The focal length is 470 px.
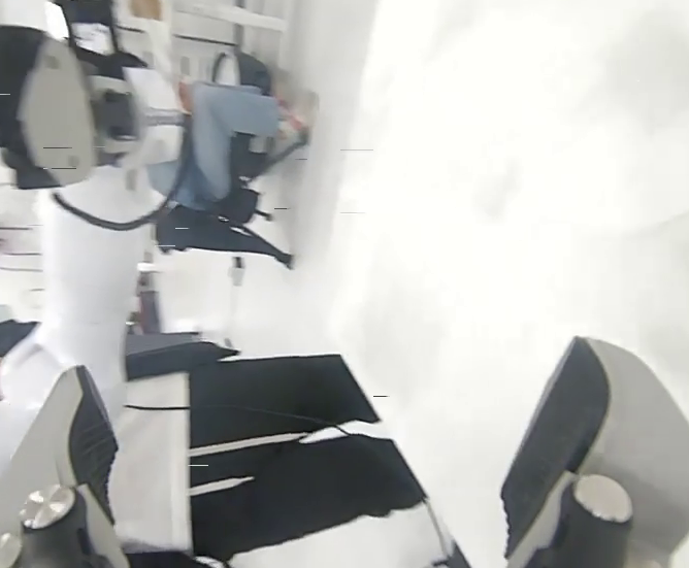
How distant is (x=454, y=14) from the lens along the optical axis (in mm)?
384

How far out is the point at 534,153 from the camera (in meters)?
0.31

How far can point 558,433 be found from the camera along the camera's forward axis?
8.5 cm

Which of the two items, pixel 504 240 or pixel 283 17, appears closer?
pixel 504 240

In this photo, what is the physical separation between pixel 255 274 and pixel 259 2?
1752mm

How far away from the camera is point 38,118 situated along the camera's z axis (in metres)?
0.20

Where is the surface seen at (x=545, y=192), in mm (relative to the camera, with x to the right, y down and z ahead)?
(122, -54, 300)

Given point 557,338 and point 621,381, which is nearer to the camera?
point 621,381

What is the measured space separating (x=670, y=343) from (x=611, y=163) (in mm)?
99

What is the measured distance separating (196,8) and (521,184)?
277.8 cm

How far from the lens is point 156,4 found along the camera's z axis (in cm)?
252.5

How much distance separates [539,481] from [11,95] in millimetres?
234

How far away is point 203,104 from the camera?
2.11 meters

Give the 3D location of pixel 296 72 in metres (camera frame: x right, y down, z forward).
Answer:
(-0.273, -1.118, 2.617)

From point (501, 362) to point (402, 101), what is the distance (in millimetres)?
255

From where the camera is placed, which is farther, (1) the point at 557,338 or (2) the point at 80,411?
(1) the point at 557,338

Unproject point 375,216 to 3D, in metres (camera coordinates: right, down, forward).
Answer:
(0.030, -0.064, 0.485)

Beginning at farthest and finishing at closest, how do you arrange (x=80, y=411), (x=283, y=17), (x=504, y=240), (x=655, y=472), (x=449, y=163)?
(x=283, y=17) → (x=449, y=163) → (x=504, y=240) → (x=80, y=411) → (x=655, y=472)

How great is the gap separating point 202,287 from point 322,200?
251.4 cm

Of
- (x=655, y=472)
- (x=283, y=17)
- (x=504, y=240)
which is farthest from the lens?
(x=283, y=17)

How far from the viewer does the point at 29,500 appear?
0.244 ft

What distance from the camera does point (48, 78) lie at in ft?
0.67

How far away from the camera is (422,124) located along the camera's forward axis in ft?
1.36
